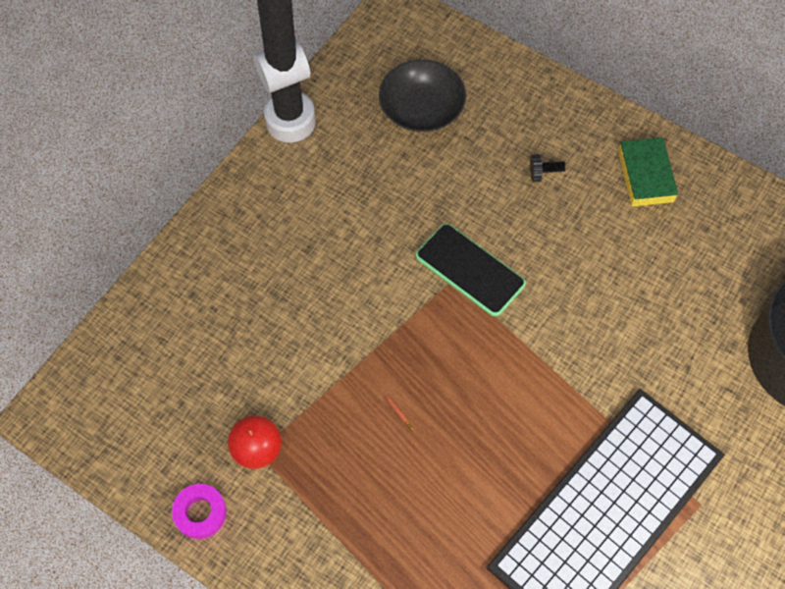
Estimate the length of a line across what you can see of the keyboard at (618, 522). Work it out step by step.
True size ≈ 12.9 cm
Edge pixels: (564, 476), (649, 549)
Size in pixels = √((649 - 564)² + (549 - 476)²) = 112 px
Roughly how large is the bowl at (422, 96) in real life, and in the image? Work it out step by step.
True size ≈ 12.4 cm
Edge pixels: (379, 96), (465, 96)
Size in pixels = 465 - 379 = 86 px
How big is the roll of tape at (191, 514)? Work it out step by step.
True size ≈ 6.3 cm
Edge pixels: (175, 523), (223, 499)
Size in pixels = √((223 - 175)² + (523 - 499)²) = 54 px
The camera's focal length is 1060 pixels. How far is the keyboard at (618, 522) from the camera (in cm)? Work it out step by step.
Depth = focal length · true size / size in pixels = 1060 · 12.9 / 112 = 122.1 cm
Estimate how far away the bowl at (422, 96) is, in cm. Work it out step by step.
Depth = focal length · true size / size in pixels = 1060 · 12.4 / 86 = 152.8 cm
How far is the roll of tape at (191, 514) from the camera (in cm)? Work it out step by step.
Depth = focal length · true size / size in pixels = 1060 · 6.3 / 54 = 123.7 cm
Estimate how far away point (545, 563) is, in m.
1.237
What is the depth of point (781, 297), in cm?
137.3
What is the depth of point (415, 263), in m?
1.430
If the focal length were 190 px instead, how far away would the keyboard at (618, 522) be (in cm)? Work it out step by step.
Depth = focal length · true size / size in pixels = 190 · 12.9 / 112 = 21.9 cm
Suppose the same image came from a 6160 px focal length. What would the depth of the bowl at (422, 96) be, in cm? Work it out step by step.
Depth = focal length · true size / size in pixels = 6160 · 12.4 / 86 = 888.2 cm
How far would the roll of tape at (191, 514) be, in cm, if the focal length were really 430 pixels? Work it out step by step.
Depth = focal length · true size / size in pixels = 430 · 6.3 / 54 = 50.2 cm
